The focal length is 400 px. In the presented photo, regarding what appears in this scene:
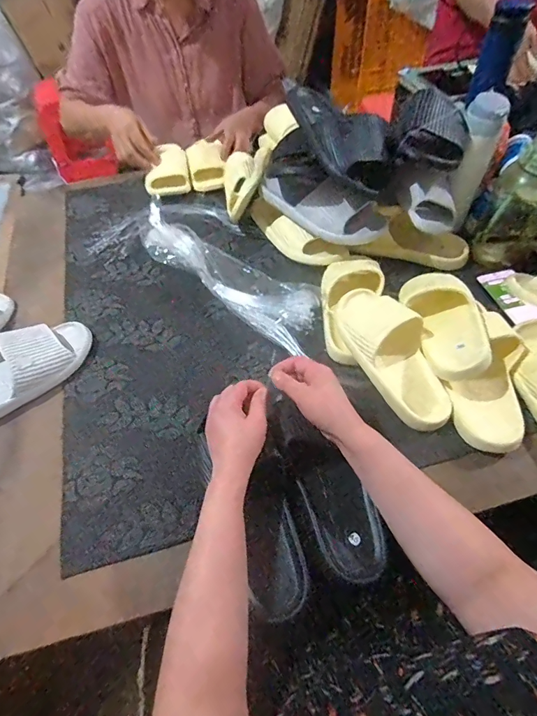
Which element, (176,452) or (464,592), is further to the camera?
(176,452)

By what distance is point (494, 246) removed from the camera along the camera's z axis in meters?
0.744

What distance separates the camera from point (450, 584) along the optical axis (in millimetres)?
393

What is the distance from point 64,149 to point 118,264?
5.177 feet

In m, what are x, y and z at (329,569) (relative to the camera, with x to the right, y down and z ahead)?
(0.066, 0.230, 0.422)

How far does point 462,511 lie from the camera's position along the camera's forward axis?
428 millimetres

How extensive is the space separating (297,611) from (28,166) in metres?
2.508

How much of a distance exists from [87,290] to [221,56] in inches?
28.34

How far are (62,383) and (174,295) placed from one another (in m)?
0.249

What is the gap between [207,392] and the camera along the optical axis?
2.005 feet

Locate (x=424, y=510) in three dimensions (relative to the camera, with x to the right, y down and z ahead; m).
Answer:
(0.168, 0.166, 0.426)

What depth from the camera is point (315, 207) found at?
0.701 meters

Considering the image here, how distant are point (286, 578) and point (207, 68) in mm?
1162

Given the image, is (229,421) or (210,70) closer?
(229,421)

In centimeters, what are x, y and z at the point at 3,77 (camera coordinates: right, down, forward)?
(-118.6, -124.8, 183.6)

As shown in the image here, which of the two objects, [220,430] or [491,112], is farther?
[491,112]

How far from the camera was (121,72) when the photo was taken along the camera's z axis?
102.2cm

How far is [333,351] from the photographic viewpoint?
0.631 meters

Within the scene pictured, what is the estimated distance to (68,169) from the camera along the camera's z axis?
2021 mm

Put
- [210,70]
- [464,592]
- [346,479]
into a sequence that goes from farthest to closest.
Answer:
1. [210,70]
2. [346,479]
3. [464,592]

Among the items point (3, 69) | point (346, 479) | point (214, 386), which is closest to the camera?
point (346, 479)

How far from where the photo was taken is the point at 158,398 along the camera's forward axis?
0.603m

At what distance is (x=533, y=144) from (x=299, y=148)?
358mm
